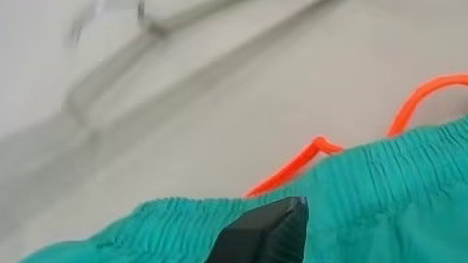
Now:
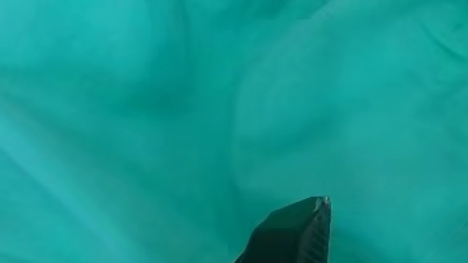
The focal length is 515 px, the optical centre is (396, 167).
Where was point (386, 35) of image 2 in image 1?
out of view
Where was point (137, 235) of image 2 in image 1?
out of view
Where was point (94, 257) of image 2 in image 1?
out of view
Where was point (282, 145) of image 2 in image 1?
out of view
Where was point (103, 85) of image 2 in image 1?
out of view
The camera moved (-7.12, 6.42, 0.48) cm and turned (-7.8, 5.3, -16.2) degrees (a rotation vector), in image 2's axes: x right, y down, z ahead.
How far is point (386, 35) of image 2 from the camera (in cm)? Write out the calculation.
Same point in image 1: out of view, so can't triangulate
Estimated depth ≈ 15.5 cm
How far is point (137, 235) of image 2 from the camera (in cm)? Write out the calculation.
Same point in image 1: out of view, so can't triangulate
Estimated depth ≈ 11.9 cm
